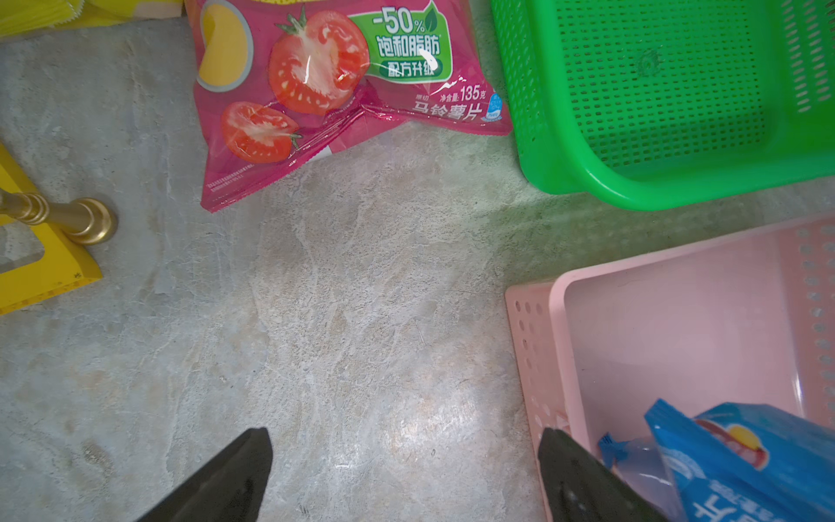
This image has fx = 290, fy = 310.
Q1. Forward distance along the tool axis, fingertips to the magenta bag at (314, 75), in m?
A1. 0.117

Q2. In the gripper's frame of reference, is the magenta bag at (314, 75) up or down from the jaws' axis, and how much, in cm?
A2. 10.5 up

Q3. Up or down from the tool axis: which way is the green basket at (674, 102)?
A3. up

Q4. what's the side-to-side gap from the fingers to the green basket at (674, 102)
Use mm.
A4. 269 to the right

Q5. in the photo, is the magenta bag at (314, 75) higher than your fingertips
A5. yes

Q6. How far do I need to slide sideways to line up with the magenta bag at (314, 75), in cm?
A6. 4.8 to the left

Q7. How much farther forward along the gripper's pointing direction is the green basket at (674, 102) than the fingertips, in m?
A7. 0.271

